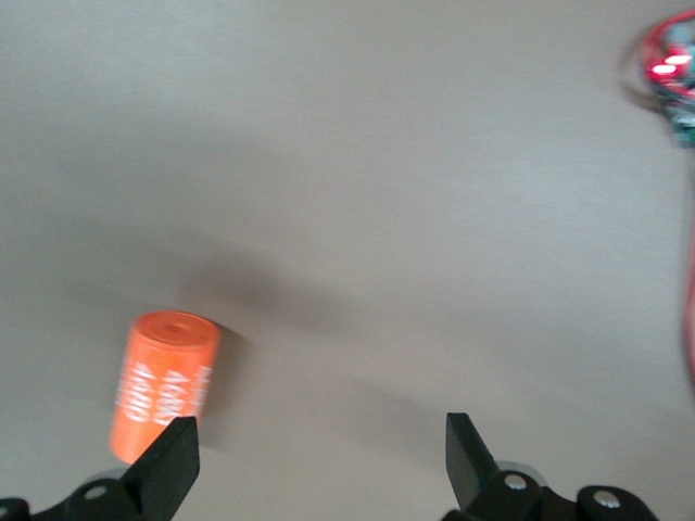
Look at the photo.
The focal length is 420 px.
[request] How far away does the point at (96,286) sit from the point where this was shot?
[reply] The point at (96,286) has a depth from the camera of 26.3 cm.
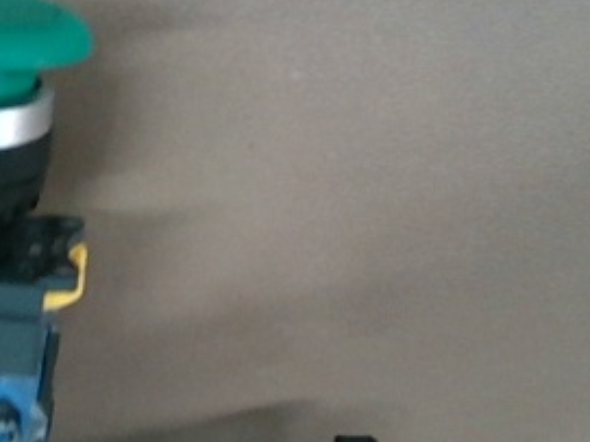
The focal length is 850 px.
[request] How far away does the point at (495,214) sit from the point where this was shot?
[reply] The point at (495,214) has a depth from the camera of 16.1 cm.
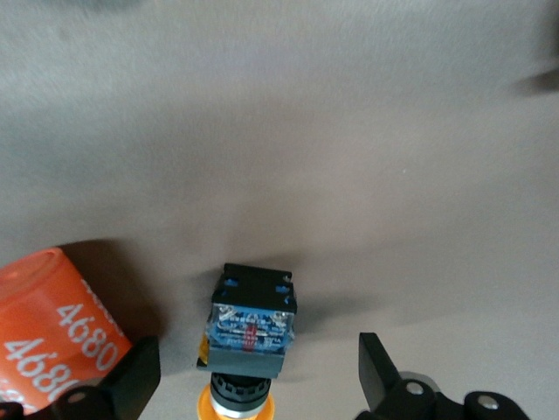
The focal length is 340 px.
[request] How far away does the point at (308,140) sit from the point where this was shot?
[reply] The point at (308,140) has a depth from the camera of 13.4 cm.
